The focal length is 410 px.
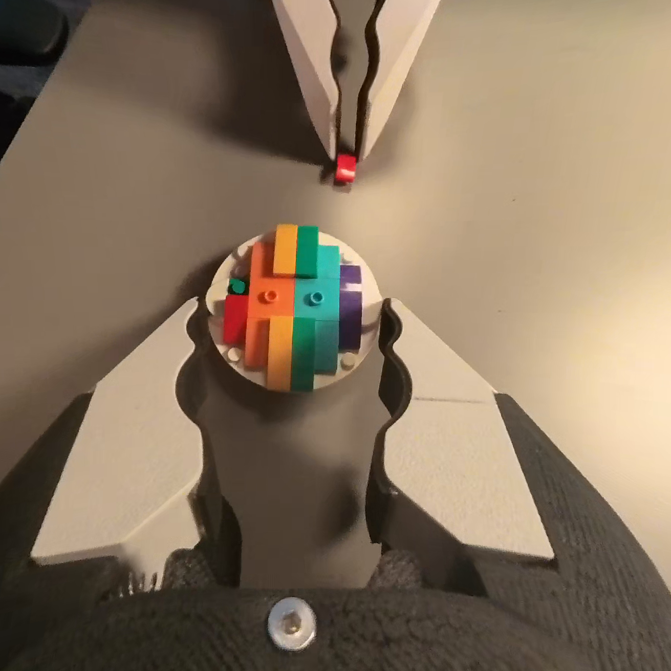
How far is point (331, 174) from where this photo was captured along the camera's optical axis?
190 mm

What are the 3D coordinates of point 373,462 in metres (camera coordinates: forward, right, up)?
(0.081, 0.006, -0.024)

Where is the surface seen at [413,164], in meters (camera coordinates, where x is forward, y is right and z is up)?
(0.197, 0.034, 0.080)

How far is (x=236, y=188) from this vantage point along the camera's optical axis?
0.600ft

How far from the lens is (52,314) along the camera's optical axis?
0.153 m

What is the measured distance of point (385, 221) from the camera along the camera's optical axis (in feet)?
0.604

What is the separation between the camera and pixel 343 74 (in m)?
0.213

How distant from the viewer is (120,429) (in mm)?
78

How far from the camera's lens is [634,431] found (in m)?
0.161

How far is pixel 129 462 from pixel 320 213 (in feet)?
0.453

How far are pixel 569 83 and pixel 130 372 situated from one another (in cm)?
25.2

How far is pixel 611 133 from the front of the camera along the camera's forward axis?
0.213 meters

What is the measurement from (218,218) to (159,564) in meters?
0.145

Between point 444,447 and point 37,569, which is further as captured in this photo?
point 444,447

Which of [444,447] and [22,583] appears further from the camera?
[444,447]

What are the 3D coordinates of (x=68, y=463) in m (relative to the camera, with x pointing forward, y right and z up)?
(0.071, -0.050, -0.023)

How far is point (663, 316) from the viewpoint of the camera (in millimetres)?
180

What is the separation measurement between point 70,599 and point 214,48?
0.813 feet

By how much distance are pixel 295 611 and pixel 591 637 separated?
0.038 meters

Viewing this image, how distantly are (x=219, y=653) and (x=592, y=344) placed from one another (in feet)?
0.564
